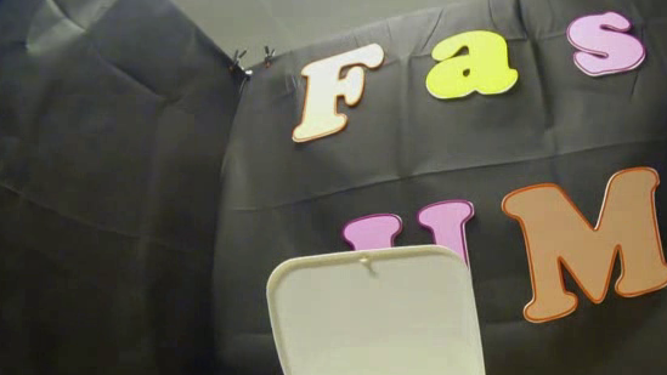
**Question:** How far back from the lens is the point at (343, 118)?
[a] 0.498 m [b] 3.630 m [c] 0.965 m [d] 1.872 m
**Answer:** c

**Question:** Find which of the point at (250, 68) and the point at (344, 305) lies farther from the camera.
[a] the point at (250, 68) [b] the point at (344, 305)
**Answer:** a

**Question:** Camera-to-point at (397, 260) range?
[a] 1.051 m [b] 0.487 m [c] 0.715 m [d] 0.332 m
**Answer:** d

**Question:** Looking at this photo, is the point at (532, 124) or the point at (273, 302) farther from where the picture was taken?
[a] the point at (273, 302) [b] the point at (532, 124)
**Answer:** b

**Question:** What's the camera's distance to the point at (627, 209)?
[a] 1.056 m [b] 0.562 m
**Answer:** b

